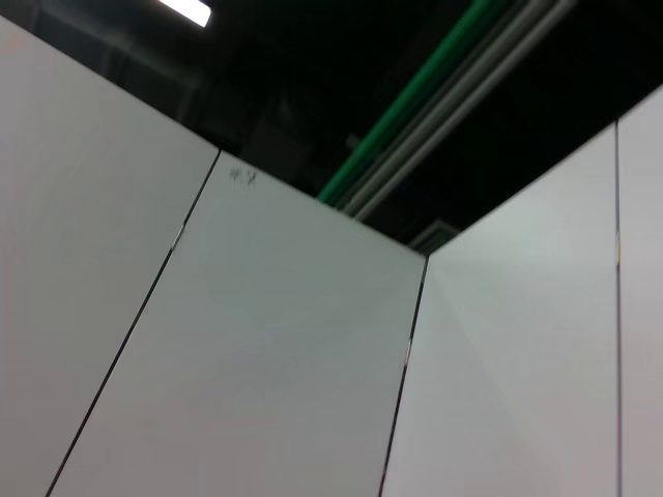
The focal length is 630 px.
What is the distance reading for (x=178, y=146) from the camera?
861 millimetres

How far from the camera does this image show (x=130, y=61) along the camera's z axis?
227.0cm

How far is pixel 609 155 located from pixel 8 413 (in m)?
0.694

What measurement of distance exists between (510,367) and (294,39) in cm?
158.5

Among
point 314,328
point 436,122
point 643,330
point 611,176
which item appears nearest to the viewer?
point 643,330

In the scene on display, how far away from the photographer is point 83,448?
2.273ft

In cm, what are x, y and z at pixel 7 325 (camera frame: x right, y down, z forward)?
(-36.9, 8.4, 70.7)

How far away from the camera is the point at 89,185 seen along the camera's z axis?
796mm

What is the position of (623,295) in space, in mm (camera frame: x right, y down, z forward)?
(259, 41, 576)

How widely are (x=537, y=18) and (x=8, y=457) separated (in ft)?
4.629

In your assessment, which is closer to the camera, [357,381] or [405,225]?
[357,381]

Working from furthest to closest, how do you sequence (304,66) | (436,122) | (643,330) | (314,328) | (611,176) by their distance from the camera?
1. (304,66)
2. (436,122)
3. (314,328)
4. (611,176)
5. (643,330)

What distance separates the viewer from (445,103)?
168.3cm

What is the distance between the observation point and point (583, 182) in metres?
0.689

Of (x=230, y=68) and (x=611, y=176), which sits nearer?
(x=611, y=176)

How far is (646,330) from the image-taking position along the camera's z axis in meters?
0.536

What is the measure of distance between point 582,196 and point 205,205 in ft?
1.554

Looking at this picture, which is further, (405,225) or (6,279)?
(405,225)

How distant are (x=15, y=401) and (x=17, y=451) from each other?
0.176 feet

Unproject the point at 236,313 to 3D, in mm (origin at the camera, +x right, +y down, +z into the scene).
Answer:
(-133, 82, 817)

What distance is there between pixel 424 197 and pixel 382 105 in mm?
331

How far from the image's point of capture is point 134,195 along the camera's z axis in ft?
2.672

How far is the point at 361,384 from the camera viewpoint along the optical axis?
0.854 metres
